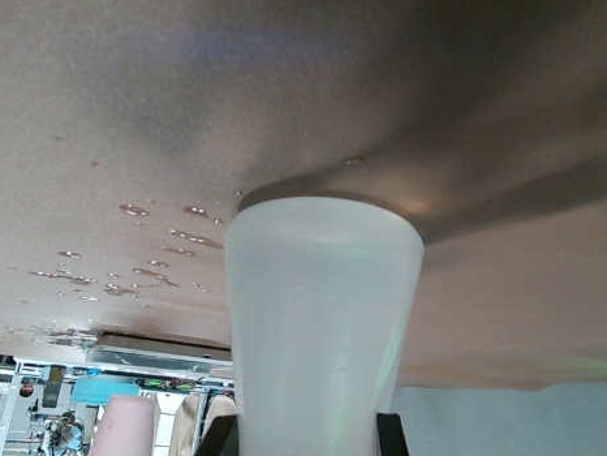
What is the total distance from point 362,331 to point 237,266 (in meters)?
0.04

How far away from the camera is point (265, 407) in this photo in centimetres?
13.9

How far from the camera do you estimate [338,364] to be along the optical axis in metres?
0.14

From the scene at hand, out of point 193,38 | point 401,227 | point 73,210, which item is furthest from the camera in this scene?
point 73,210

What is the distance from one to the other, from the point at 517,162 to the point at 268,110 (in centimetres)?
6.2

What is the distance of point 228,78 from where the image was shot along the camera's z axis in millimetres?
106

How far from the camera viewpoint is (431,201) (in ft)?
0.49

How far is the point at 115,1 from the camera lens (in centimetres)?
9.0

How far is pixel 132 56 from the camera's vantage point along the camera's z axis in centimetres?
10.3

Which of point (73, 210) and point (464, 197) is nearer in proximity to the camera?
point (464, 197)

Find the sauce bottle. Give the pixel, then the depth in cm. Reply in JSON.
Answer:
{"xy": [319, 331], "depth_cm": 13.8}

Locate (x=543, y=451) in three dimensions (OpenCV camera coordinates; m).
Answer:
(0.695, 0.647, 1.375)

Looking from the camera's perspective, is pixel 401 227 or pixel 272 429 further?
pixel 401 227

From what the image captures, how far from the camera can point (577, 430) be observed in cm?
129.6

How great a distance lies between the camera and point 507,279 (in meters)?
0.22

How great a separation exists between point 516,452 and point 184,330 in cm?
134.3

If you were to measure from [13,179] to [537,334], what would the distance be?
32.9cm

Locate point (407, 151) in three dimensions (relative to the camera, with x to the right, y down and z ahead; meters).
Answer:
(0.026, -0.019, 0.125)
